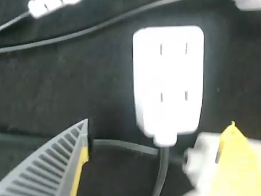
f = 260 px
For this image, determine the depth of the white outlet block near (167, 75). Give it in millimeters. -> About 119 mm.
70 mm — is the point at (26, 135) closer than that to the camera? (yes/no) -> No.
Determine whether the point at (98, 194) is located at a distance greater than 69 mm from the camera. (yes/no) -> Yes.
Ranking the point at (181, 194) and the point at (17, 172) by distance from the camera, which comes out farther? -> The point at (181, 194).
